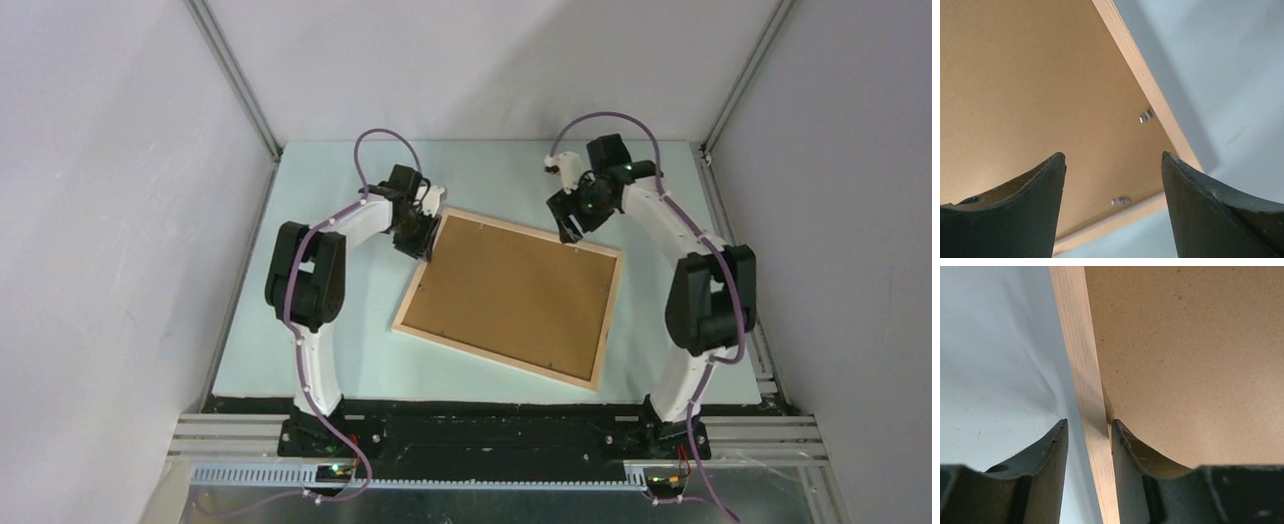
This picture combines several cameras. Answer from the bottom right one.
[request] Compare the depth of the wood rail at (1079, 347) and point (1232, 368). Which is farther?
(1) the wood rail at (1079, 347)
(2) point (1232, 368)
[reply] 2
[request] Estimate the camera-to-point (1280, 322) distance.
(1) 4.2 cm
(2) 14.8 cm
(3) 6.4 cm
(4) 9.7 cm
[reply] 2
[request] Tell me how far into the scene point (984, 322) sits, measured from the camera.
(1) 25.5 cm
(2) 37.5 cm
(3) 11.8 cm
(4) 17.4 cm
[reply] 3
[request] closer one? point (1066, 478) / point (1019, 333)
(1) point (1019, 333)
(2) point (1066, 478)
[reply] 1
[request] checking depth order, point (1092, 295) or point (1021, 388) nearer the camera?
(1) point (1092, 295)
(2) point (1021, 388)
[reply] 1
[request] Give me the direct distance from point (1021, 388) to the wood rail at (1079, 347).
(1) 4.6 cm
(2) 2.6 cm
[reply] 1
